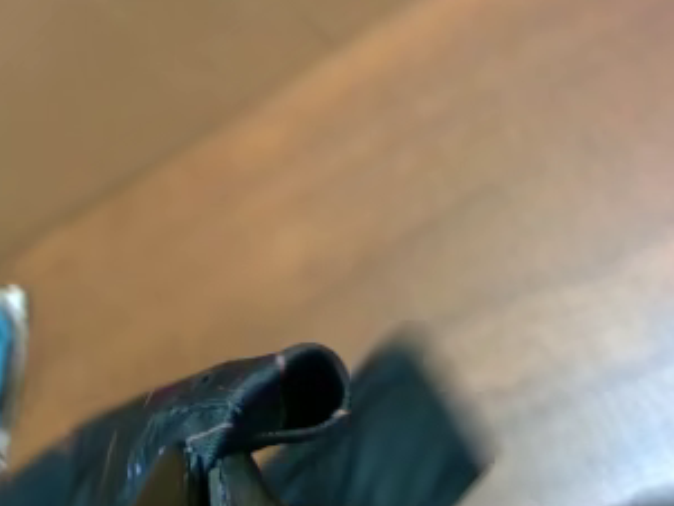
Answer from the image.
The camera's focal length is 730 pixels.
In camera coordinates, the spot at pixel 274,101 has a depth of 0.851 m.
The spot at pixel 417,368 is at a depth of 0.631 m.
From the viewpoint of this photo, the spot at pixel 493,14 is 0.741 m away.
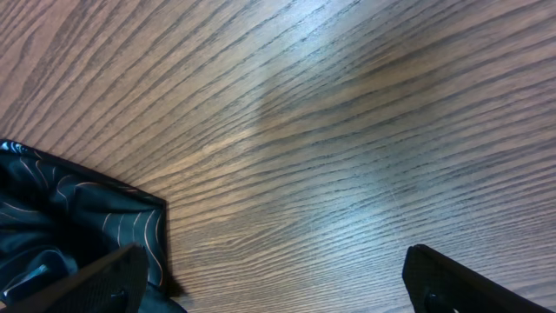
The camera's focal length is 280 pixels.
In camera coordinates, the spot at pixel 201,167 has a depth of 0.196 m.
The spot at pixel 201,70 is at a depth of 0.168 m.
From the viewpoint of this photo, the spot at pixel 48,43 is 0.186 m away.
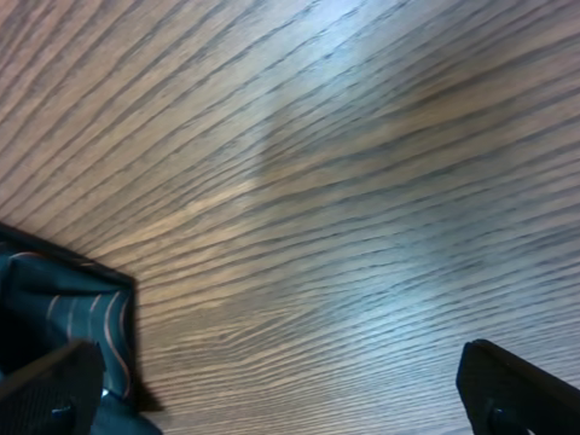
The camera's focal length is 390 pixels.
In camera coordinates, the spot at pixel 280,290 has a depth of 0.196 m.
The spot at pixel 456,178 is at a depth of 0.156 m.
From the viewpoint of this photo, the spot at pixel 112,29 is 0.162 m away.
